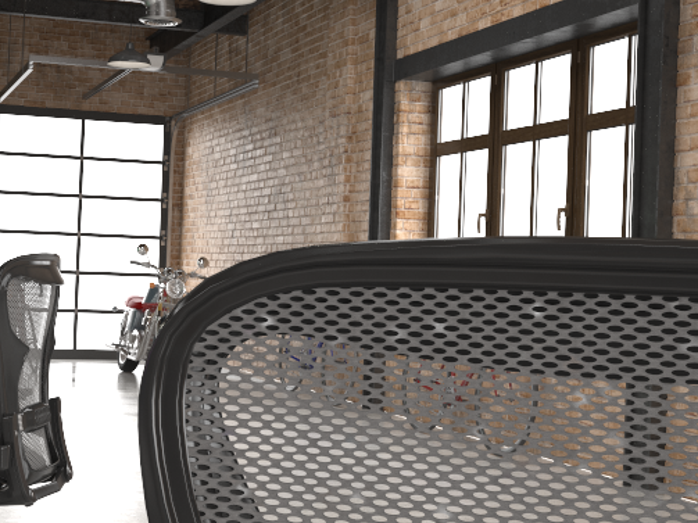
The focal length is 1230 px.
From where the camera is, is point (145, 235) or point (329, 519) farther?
point (145, 235)

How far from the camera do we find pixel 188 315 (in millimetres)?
803

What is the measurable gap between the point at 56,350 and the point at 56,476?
1173cm

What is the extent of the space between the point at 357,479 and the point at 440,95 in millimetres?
8875

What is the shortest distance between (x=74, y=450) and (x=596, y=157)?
11.7 ft

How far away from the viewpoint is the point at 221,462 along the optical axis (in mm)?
803

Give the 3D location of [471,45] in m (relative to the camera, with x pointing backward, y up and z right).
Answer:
(-8.51, 1.47, 0.82)

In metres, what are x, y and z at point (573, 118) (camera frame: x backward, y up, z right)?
(-7.81, 0.89, 1.38)

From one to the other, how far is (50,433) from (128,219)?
39.0 feet

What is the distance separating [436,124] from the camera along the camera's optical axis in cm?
955

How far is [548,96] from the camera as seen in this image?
8.12 metres

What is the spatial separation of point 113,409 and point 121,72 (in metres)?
5.12

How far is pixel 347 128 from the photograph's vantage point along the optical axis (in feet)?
34.0

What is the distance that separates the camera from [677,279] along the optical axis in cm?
76

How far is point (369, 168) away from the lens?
10.0 m

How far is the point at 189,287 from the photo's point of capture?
1492 cm

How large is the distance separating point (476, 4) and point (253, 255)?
4.89 m

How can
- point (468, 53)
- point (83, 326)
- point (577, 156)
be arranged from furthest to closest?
point (83, 326), point (468, 53), point (577, 156)

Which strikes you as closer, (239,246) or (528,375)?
(528,375)

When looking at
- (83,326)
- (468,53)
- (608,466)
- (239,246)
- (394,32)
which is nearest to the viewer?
(608,466)

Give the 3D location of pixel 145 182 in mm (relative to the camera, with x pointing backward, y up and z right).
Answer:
(-15294, 996, -2564)

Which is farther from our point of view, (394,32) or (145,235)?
(145,235)

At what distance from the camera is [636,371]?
0.77 meters
